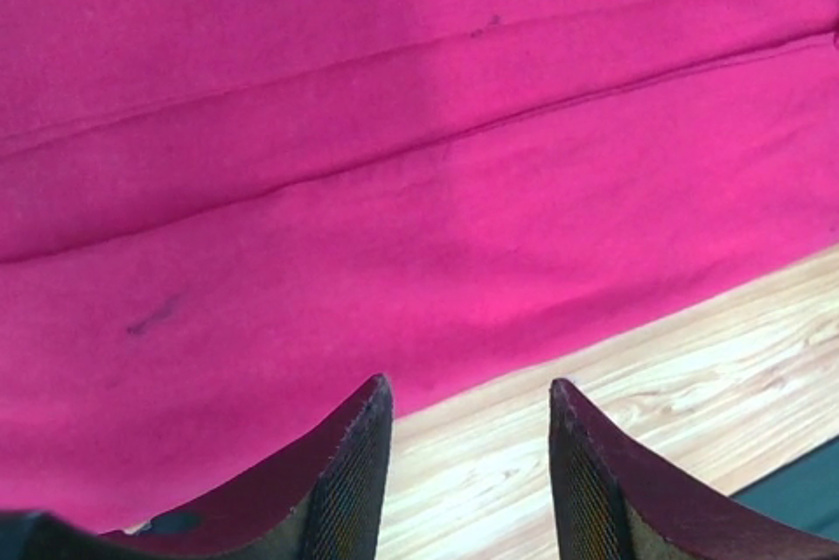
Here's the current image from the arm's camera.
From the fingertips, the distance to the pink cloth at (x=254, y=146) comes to 11.6cm.
